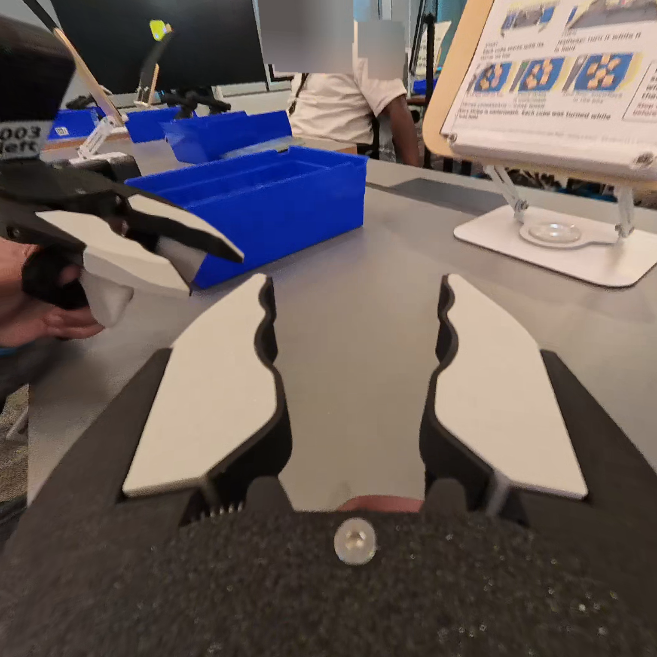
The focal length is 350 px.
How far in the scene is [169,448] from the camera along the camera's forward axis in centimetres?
7.1

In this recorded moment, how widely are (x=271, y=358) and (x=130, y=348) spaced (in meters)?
0.302

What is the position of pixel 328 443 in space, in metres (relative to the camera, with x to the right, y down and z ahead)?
(0.002, 0.076, 0.242)

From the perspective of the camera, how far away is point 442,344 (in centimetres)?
10.0

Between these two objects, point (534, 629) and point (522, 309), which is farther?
point (522, 309)

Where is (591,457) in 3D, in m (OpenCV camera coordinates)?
(0.049, 0.024, 0.062)

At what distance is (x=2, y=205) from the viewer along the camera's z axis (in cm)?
20.8

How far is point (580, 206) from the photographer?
50.1cm

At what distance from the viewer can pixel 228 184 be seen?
577 mm

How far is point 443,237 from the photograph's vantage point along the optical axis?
472 millimetres

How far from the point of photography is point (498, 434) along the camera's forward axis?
0.068m

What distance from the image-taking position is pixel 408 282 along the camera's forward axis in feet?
1.280

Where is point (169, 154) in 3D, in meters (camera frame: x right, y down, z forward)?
(-0.518, -0.581, 1.154)

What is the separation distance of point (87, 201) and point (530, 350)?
0.913 ft

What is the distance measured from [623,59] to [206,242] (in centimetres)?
38.5

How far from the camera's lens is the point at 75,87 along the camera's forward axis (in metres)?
3.694

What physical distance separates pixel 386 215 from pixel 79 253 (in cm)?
45.8

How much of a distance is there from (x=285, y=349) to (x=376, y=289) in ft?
0.420

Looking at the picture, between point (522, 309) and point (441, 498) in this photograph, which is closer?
point (441, 498)

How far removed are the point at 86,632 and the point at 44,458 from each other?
0.280 m
